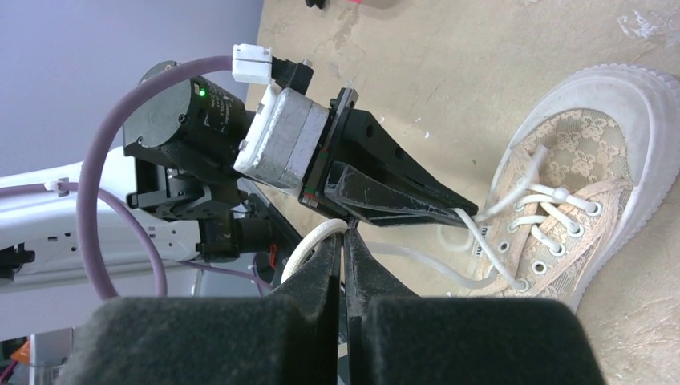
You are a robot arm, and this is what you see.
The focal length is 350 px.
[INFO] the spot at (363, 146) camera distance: 21.1 cm
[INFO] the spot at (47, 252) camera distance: 37.5 cm
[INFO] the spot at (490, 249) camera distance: 24.1 cm
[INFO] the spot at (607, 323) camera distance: 24.4 cm
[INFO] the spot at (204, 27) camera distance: 68.9 cm
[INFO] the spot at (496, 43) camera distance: 30.4 cm
